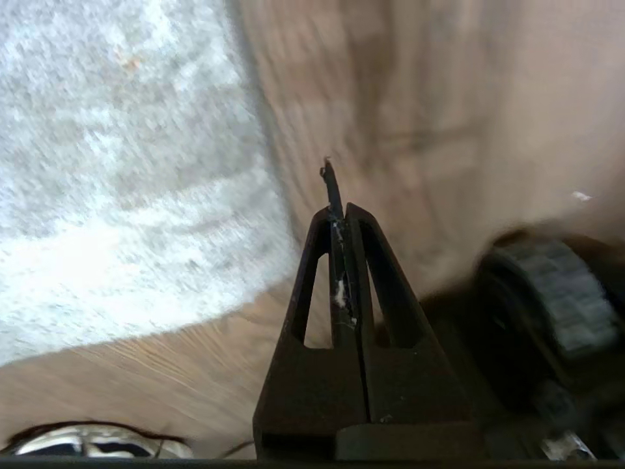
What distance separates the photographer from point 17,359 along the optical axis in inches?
12.30

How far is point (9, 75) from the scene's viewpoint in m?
0.190

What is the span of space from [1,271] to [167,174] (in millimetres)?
119

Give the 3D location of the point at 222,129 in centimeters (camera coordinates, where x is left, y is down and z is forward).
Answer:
(5.3, -6.2, 25.2)

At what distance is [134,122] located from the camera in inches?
8.82

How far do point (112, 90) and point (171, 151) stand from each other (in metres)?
0.047

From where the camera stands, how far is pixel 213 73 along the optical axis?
0.224 meters

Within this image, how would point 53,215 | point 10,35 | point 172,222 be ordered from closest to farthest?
point 10,35 < point 53,215 < point 172,222

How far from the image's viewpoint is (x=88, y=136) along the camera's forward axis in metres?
0.220

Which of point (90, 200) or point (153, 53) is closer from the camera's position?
point (153, 53)

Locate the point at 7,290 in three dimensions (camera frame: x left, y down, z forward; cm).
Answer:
(19.5, 3.6, 26.6)

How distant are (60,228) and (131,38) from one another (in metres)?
0.124

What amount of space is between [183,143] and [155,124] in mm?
20

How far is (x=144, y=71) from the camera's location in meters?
0.208

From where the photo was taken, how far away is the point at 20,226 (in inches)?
9.49

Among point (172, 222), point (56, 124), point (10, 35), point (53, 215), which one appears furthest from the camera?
point (172, 222)

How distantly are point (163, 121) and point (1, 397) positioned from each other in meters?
0.277

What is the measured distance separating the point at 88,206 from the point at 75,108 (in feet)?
0.209

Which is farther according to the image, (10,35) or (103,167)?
(103,167)

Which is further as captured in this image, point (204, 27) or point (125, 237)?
point (125, 237)

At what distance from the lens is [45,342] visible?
0.314 meters

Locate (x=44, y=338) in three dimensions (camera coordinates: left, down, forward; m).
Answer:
(0.200, 0.077, 0.310)

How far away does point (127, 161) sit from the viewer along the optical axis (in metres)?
0.239
